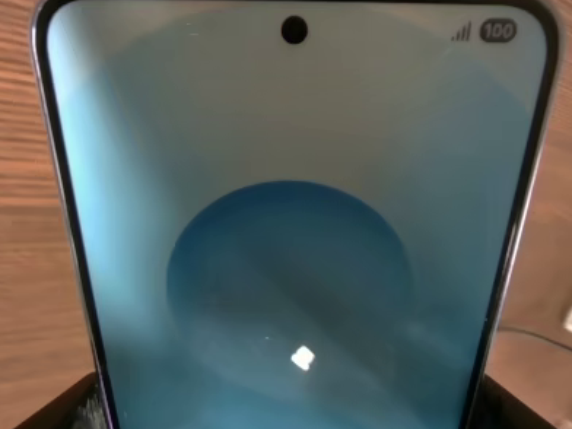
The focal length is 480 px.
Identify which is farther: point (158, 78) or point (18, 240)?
point (18, 240)

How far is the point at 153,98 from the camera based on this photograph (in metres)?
0.066

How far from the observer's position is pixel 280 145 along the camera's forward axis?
0.225 feet

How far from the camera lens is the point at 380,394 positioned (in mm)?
84

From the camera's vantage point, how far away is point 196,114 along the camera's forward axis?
0.067 m

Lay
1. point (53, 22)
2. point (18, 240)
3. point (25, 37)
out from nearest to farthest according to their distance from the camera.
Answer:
point (53, 22) < point (25, 37) < point (18, 240)

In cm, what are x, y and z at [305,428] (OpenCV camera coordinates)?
(0.4, 4.0, 8.8)

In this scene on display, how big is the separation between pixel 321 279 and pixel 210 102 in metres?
0.032

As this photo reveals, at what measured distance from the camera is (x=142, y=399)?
85mm

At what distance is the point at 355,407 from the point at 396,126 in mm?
51

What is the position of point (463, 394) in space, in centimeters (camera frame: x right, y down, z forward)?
(3.2, 3.3, 8.4)

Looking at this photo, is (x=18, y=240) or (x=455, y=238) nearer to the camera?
(x=455, y=238)

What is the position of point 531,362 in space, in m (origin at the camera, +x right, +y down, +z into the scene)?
(0.265, 0.160, 0.498)

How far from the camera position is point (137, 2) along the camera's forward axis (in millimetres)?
61

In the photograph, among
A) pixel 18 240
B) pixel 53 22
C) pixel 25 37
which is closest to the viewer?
pixel 53 22

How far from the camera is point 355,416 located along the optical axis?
86 mm

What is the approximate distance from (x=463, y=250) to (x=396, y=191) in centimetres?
1.5

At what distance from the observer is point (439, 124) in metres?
0.067

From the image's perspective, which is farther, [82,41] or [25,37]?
[25,37]

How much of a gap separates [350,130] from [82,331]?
15.4 cm

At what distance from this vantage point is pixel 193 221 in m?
0.073

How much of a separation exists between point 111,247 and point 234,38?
37 millimetres

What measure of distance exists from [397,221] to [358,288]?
0.043 feet
